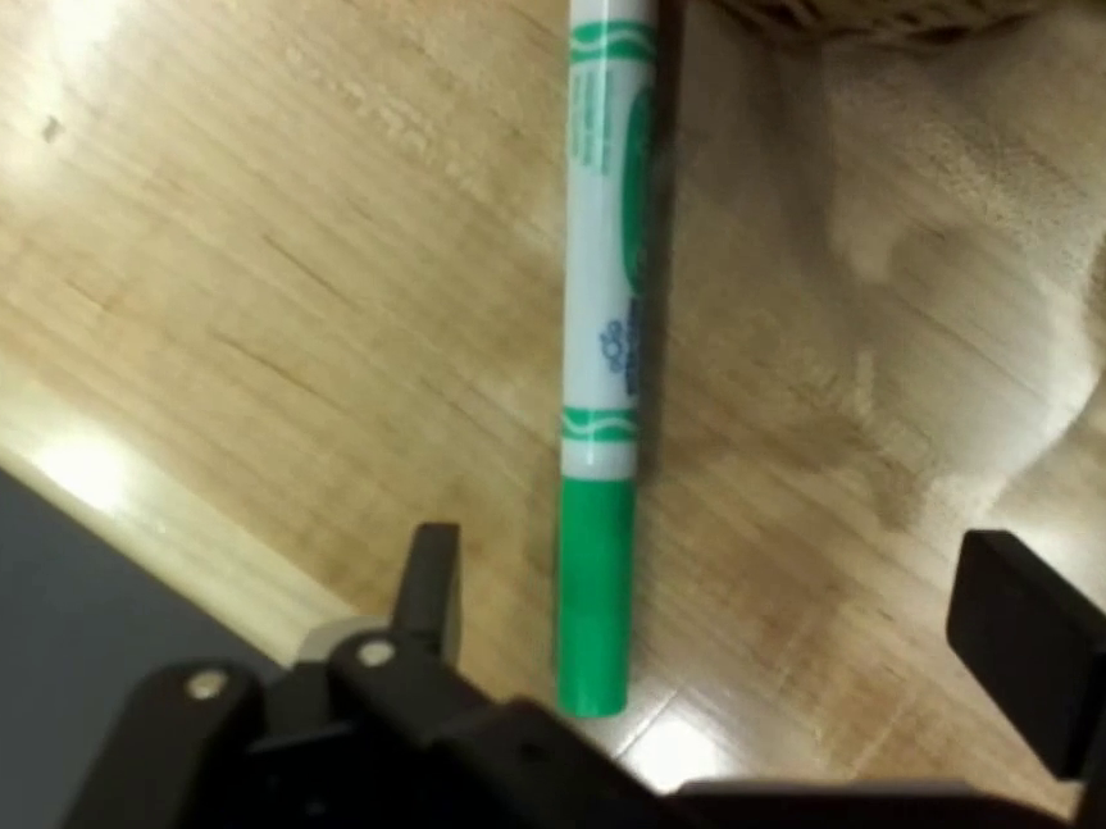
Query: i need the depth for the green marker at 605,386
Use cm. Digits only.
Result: 17.2
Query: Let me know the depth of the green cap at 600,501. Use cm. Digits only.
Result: 17.7
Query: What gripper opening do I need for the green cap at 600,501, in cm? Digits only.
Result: 1.4
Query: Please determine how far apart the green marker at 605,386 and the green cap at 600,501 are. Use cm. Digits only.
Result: 2.2
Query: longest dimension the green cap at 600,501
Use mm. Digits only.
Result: 48
